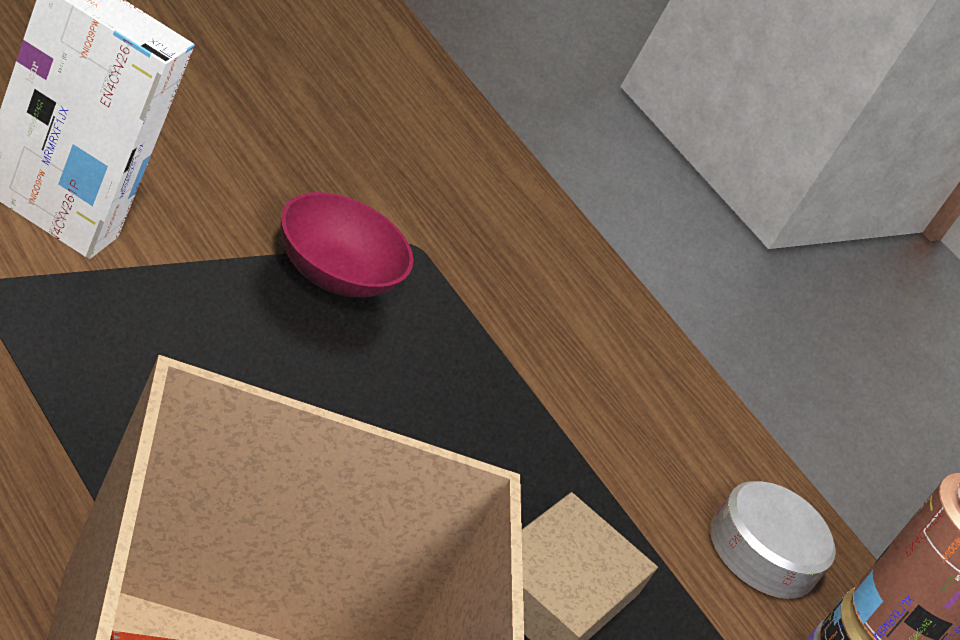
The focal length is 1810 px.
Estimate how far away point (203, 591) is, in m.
1.004
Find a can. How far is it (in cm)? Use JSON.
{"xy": [772, 539], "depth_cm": 124.2}
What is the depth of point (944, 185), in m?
3.487
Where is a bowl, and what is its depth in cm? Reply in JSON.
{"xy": [344, 245], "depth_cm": 133.8}
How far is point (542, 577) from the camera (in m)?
1.121
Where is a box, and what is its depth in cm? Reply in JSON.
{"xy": [577, 572], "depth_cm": 113.8}
